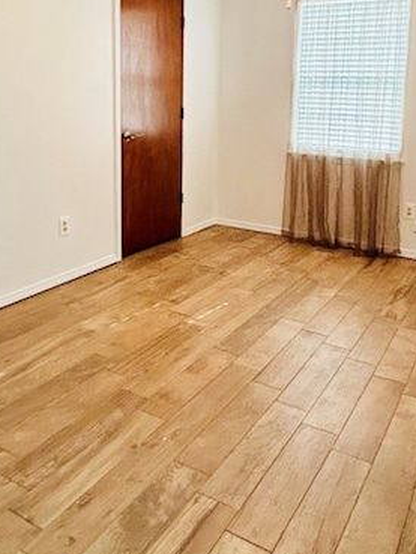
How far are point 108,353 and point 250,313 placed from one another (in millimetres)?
899

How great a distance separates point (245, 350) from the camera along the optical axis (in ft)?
8.60

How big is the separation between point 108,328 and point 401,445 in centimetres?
160

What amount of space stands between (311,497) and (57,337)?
5.14 ft

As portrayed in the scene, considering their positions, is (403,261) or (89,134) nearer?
(89,134)

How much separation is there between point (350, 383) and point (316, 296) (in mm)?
980

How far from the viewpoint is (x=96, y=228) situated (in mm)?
3593

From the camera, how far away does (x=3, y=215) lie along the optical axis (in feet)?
9.59

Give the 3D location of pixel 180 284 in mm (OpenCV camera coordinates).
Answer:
(-178, 1, 3451)

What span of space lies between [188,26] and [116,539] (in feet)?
12.2

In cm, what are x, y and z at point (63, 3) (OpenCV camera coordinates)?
(-92, -177, 283)

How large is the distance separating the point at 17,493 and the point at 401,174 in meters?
3.35

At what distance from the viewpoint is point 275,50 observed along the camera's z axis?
13.1ft

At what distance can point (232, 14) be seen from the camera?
4115 mm

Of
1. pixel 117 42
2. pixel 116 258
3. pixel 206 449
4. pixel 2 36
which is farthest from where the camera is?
pixel 116 258

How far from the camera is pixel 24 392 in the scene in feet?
7.50

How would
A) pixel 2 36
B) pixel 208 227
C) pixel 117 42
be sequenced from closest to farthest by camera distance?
pixel 2 36
pixel 117 42
pixel 208 227

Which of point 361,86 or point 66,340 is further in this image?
point 361,86

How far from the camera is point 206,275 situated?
3617 mm

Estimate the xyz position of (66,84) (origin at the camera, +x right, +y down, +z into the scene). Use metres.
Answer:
(-0.93, -1.30, 3.02)

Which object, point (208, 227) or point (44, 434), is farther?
point (208, 227)

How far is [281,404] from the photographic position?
7.26ft

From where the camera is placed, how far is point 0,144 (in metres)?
2.78
